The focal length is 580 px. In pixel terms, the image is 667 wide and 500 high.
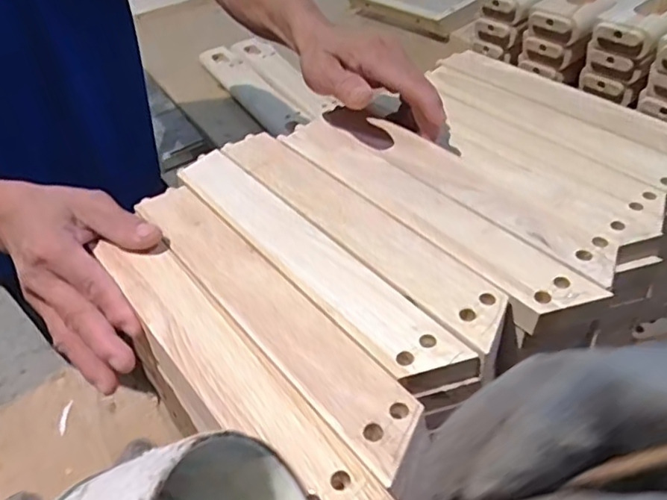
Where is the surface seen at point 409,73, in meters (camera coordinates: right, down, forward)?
(0.060, -0.138, 0.452)

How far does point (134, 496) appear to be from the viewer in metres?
0.152

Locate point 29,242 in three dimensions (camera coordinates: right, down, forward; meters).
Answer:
(-0.209, -0.005, 0.397)

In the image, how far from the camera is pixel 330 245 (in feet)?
1.311

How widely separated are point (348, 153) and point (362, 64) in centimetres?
7.2

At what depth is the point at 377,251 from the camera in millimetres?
390

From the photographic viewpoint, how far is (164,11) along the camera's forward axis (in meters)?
1.461

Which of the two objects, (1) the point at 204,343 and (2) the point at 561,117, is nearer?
(1) the point at 204,343

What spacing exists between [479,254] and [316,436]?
162 millimetres

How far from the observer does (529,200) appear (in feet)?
1.376

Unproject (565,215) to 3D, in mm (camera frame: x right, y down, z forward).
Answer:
(164, -25, 409)

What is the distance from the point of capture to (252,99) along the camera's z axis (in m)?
1.066

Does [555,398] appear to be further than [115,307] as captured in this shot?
No

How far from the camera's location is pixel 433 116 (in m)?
0.457

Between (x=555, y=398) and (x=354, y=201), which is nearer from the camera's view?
(x=555, y=398)

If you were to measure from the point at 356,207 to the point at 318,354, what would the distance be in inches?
5.26

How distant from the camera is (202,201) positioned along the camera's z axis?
1.475ft

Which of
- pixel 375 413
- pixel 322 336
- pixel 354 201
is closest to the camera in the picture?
pixel 375 413

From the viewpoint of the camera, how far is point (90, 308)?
38.0 centimetres

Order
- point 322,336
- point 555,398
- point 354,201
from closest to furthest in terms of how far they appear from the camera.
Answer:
point 555,398
point 322,336
point 354,201

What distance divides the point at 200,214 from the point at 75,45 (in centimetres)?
47.6

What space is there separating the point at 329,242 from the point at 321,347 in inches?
3.57

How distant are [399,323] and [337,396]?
0.202ft
